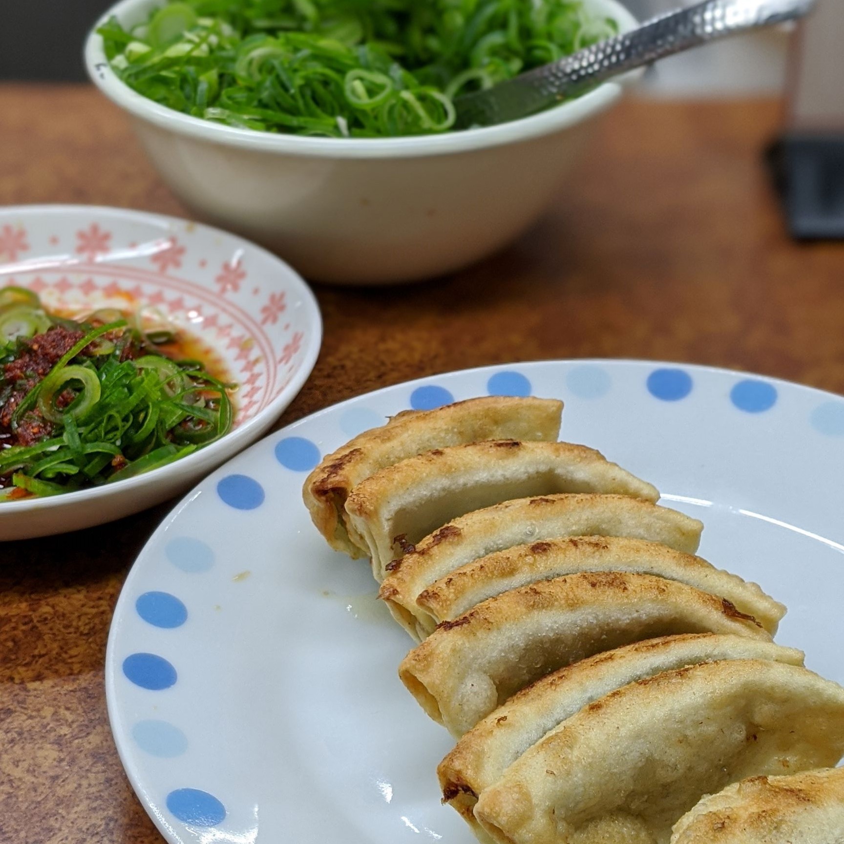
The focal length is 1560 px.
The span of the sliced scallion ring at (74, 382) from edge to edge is 14 mm.
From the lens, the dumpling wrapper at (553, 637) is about 345 mm away.
